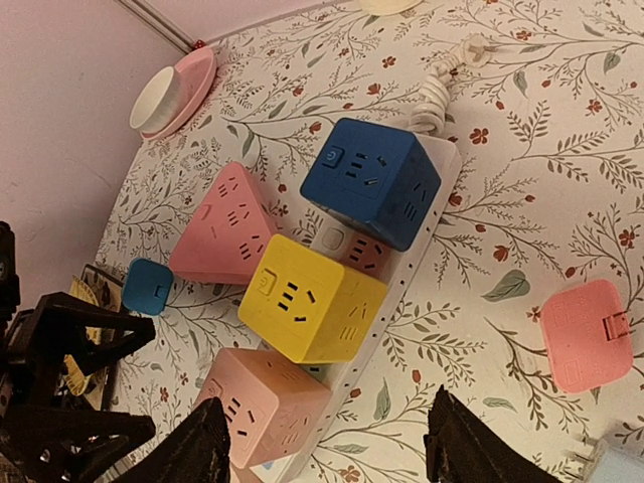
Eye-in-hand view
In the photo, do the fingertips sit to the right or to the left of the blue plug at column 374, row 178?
Left
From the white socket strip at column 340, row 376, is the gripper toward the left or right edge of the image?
Left
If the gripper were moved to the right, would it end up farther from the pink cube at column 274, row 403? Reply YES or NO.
YES
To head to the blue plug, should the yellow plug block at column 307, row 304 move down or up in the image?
Up
